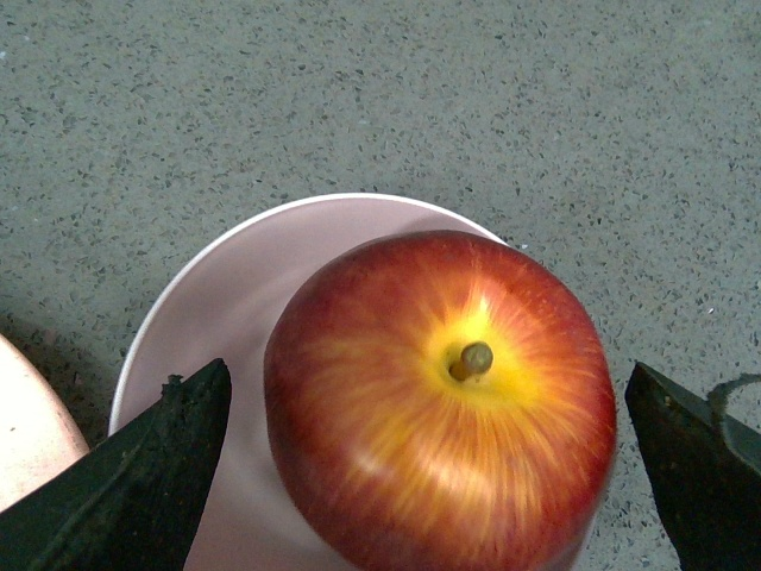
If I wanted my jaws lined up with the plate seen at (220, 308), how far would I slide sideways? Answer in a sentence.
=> The arm's lateral step to align the jaws with the plate seen at (220, 308) is 5.4cm left.
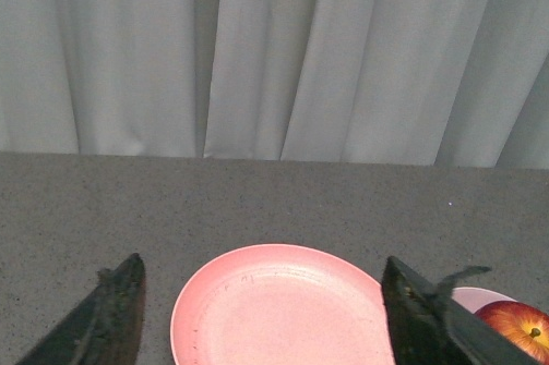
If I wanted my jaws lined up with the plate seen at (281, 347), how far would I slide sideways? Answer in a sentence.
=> The arm's lateral step to align the jaws with the plate seen at (281, 347) is 4.8cm right.
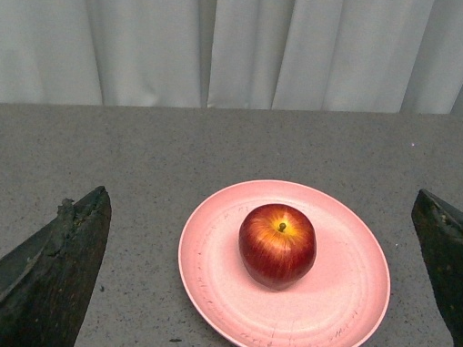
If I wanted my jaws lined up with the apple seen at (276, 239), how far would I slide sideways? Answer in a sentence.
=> The arm's lateral step to align the jaws with the apple seen at (276, 239) is 4.1cm right.
